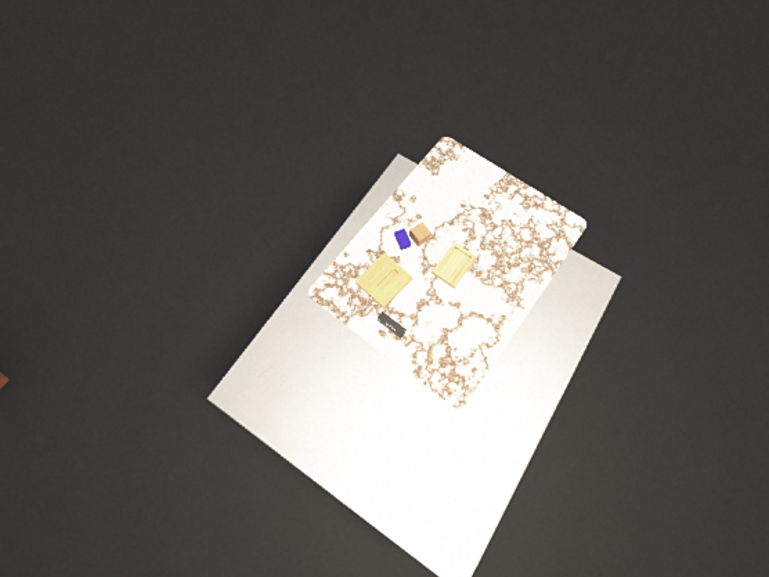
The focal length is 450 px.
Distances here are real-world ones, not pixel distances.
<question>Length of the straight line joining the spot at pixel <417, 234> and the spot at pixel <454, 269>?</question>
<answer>approximately 114 mm</answer>
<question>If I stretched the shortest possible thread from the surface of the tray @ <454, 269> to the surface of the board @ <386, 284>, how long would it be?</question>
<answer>approximately 44 mm</answer>
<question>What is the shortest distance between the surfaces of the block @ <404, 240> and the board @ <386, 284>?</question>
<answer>approximately 32 mm</answer>
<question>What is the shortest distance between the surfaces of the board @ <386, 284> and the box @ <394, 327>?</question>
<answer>approximately 16 mm</answer>
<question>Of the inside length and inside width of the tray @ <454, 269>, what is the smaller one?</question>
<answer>approximately 47 mm</answer>
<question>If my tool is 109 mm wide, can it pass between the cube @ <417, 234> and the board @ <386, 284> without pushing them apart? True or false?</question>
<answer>false</answer>
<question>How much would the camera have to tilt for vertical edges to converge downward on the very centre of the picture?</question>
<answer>approximately 19°</answer>
